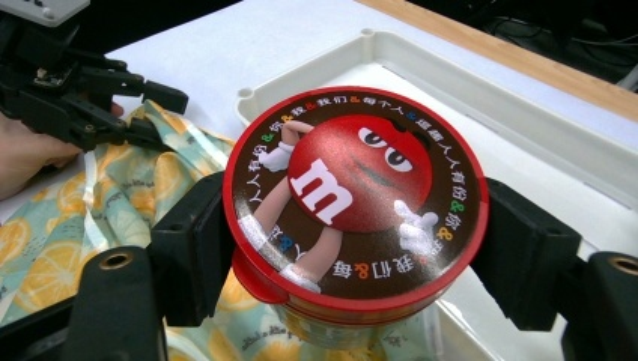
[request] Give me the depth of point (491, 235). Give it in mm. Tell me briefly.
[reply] Measured from the camera, point (491, 235) is 85mm away.
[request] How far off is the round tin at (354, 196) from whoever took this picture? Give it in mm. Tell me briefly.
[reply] From the viewpoint of this photo, the round tin at (354, 196) is 81mm away.
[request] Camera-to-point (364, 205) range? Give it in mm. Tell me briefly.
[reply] Relative to the camera, point (364, 205) sits at a depth of 80mm.
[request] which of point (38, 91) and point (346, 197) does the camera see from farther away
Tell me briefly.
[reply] In this photo, of point (38, 91) and point (346, 197), the more distant one is point (38, 91).
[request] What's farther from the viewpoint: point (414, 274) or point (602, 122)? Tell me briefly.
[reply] Between point (414, 274) and point (602, 122), the object deeper in the scene is point (602, 122).
